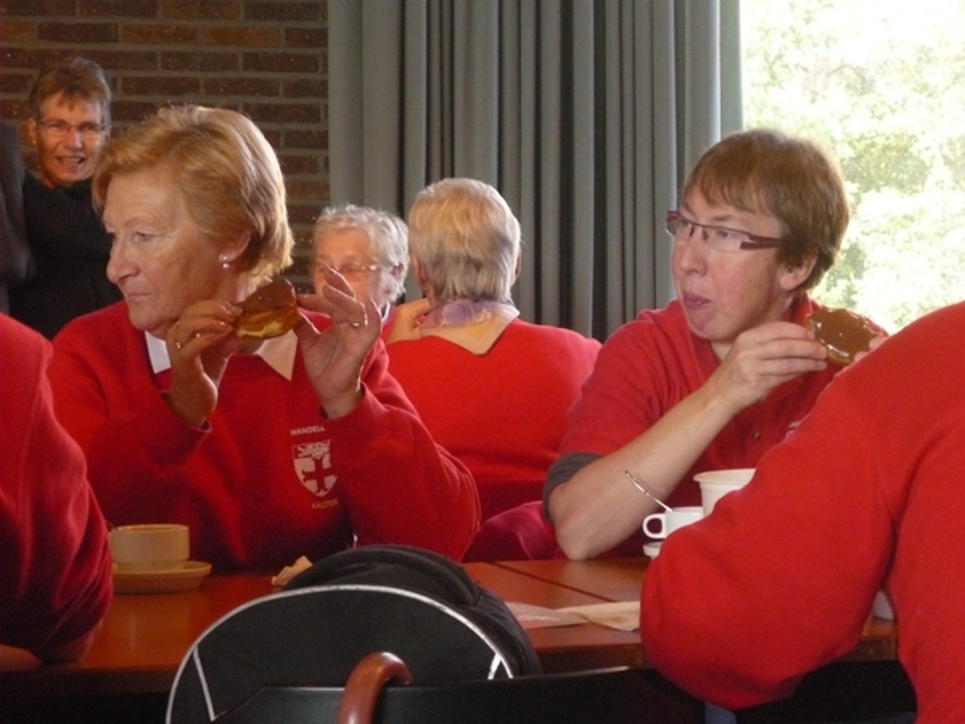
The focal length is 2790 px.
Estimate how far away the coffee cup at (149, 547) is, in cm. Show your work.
Edges: (110, 547), (189, 546)
Actual span ≈ 8.1 cm
Apparent span = sqrt((189 - 110)^2 + (547 - 546)^2) = 79 px
Depth = focal length * actual span / apparent span = 2790 * 8.1 / 79 = 286.1 cm
